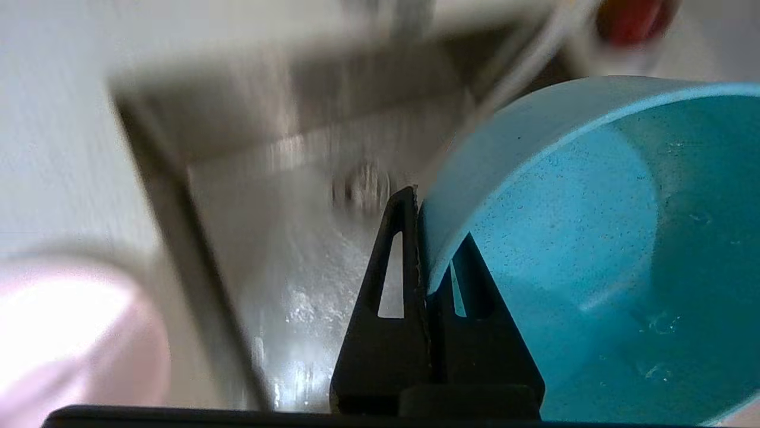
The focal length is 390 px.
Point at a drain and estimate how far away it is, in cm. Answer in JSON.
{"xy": [363, 189], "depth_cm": 56.9}
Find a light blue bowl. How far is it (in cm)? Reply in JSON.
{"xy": [597, 186], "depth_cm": 14.7}
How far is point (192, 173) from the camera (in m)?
0.490
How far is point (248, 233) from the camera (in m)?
0.507
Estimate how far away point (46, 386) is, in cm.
24.7
